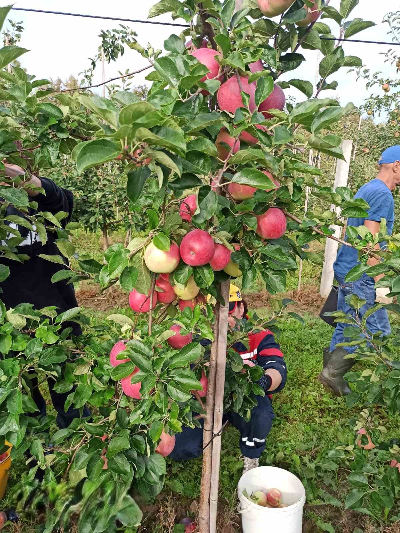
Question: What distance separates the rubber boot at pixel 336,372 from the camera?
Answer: 3.15 m

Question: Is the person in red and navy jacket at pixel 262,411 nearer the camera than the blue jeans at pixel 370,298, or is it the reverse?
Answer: the person in red and navy jacket

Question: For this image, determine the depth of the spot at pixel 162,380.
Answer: 1.38 m

